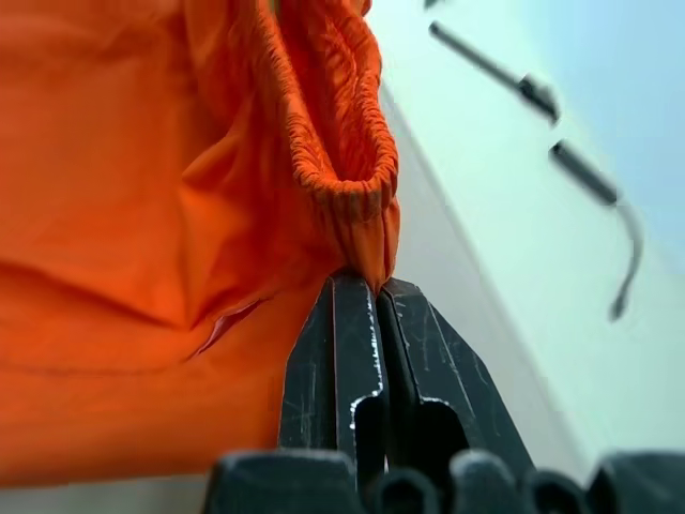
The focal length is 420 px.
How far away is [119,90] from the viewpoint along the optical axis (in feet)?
0.66

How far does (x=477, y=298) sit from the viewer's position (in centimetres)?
33.2

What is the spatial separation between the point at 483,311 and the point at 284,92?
0.27 metres

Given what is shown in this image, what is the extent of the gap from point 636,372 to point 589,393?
8.8cm

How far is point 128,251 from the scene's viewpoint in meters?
0.17

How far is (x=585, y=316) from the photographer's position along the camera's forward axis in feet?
1.30

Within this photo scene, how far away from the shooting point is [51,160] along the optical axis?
0.604ft

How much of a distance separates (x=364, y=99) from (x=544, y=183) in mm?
433

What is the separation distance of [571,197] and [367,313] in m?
0.50

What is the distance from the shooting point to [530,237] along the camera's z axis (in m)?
0.41

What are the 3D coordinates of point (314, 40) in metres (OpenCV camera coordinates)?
(-0.007, -0.063, 0.127)

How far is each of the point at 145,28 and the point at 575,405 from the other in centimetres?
38.4

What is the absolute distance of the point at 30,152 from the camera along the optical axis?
7.18 inches

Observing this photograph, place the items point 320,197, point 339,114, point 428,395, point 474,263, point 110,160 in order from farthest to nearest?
point 474,263, point 110,160, point 339,114, point 320,197, point 428,395

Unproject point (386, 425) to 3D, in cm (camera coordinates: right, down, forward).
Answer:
(0.7, 2.5, 6.3)

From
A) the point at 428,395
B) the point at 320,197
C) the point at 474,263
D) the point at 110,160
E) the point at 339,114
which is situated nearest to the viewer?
the point at 428,395

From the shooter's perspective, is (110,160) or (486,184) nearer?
(110,160)

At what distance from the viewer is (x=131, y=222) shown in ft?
0.58

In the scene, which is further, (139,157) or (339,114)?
(139,157)

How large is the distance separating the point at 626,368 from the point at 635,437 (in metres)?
0.06

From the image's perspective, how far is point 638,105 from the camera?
22.26 inches

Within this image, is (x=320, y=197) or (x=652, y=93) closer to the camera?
(x=320, y=197)

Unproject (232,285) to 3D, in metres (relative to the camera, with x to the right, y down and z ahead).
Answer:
(-0.038, 0.011, 0.156)
